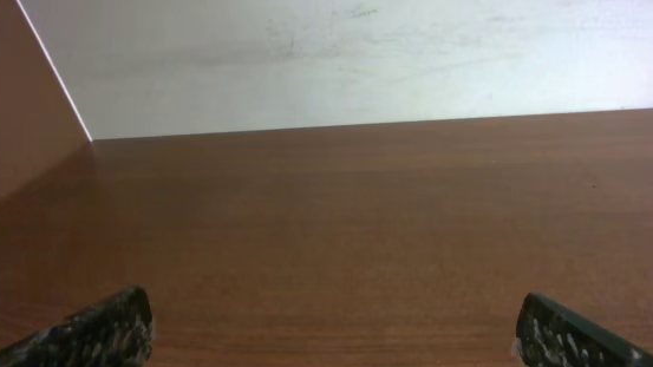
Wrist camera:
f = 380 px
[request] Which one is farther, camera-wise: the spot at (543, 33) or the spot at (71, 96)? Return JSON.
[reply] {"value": "spot at (71, 96)"}
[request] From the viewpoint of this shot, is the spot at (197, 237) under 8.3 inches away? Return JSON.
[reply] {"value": false}
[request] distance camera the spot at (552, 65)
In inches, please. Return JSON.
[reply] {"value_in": 21.1}
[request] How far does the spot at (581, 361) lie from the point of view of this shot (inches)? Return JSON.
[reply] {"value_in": 2.8}
